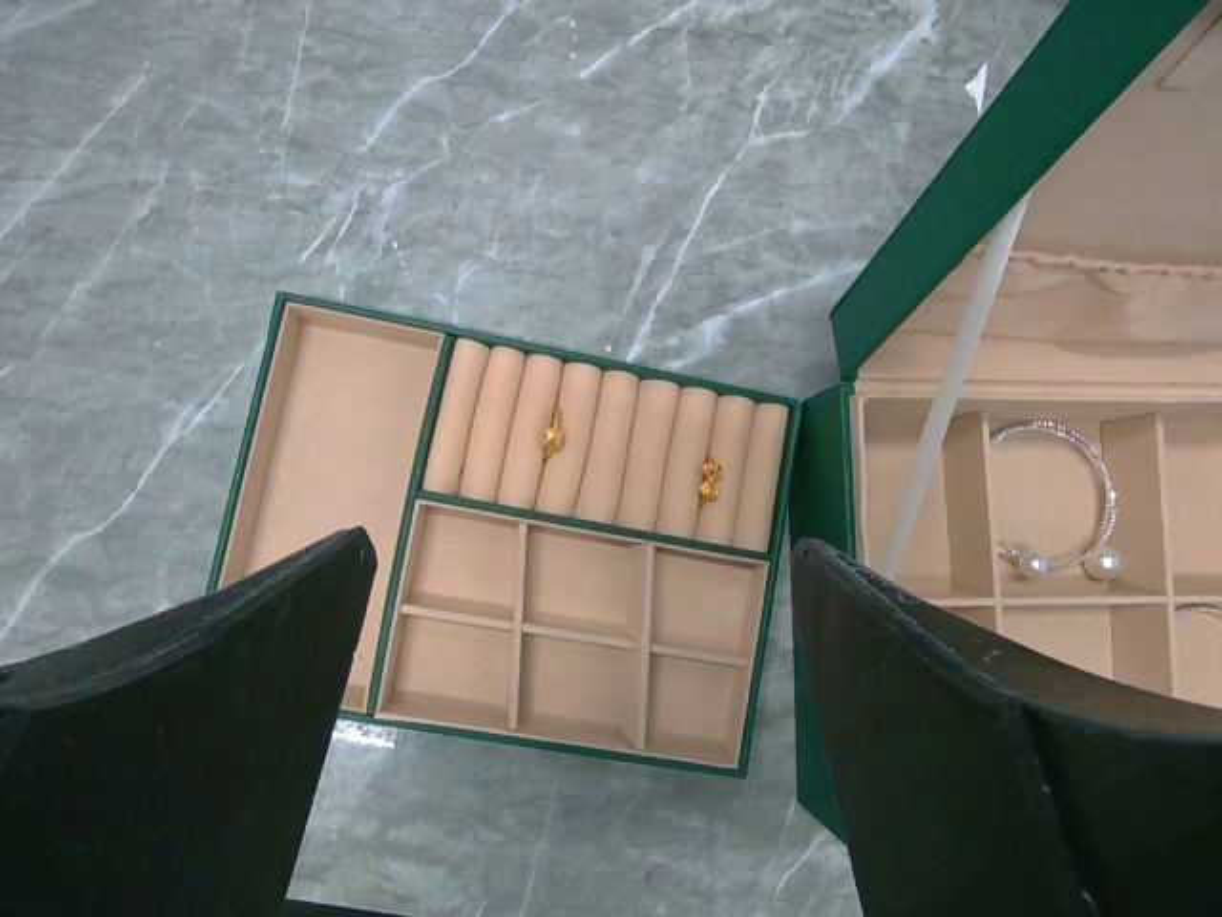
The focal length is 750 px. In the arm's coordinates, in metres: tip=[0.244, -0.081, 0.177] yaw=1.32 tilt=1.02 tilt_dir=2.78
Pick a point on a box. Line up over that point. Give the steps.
Box: pixel (569, 602)
Where the gripper would land: (529, 556)
Offset right in the picture ≈ 0.017 m
Offset up in the picture ≈ -0.018 m
Picture right, in the arm's axes = (cos(yaw), sin(yaw)) = (cos(1.32), sin(1.32)) = (0.248, 0.969)
Picture up, in the arm's axes = (-sin(yaw), cos(yaw)) = (-0.969, 0.248)
Move = offset right × picture right + offset up × picture up = 0.017 × (0.248, 0.969) + (-0.018) × (-0.969, 0.248) = (0.022, 0.012) m
Goal = tip + move = (0.244, -0.081) + (0.022, 0.012) = (0.266, -0.069) m
Distance to move = √(0.022² + 0.012²) = 0.025 m
Lined up already (within 0.02 m)? 0.025 ≥ 0.02, so no
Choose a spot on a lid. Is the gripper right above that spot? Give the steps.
Lid: pixel (1127, 220)
Where the gripper would land: (529, 556)
Offset right in the picture ≈ 0.170 m
Offset up in the picture ≈ 0.101 m
Picture right, in the arm's axes = (cos(yaw), sin(yaw)) = (cos(1.32), sin(1.32)) = (0.248, 0.969)
Picture up, in the arm's axes = (-sin(yaw), cos(yaw)) = (-0.969, 0.248)
Move = offset right × picture right + offset up × picture up = 0.170 × (0.248, 0.969) + 0.101 × (-0.969, 0.248) = (-0.056, 0.190) m
Goal = tip + move = (0.244, -0.081) + (-0.056, 0.190) = (0.188, 0.109) m
Distance to move = √((-0.056)² + 0.190²) = 0.198 m
Lined up (within 0.02 m)? 0.198 ≥ 0.02, so no
